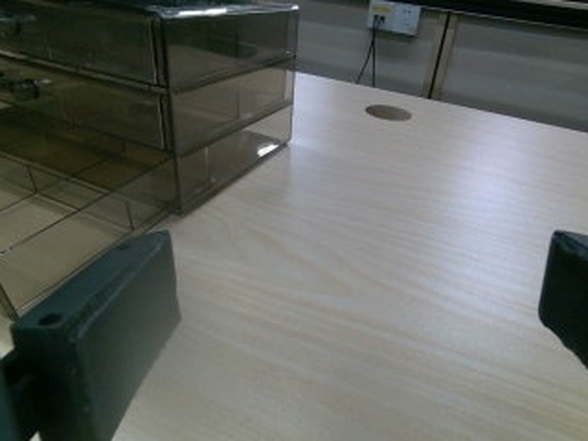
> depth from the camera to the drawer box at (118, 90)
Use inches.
About 8.7 inches
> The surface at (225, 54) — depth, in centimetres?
About 23.1 centimetres
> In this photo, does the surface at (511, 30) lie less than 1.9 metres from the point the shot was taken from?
Yes
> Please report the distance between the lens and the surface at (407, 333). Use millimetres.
About 177 millimetres
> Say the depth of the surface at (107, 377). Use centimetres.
About 6.4 centimetres
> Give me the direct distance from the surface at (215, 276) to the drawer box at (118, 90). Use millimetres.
About 114 millimetres
